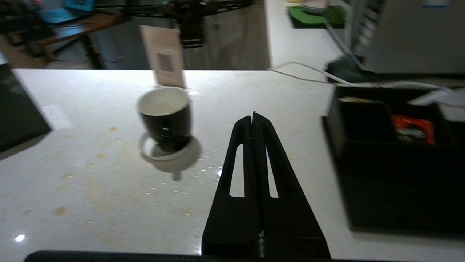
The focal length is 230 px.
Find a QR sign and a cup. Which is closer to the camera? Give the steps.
QR sign: pixel (165, 60), depth ≈ 55.8 cm
Cup: pixel (164, 104), depth ≈ 42.7 cm
Comparison: 42.7 < 55.8
Answer: cup
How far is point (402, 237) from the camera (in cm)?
29.6
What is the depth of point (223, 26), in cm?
156.3
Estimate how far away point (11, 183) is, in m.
0.396
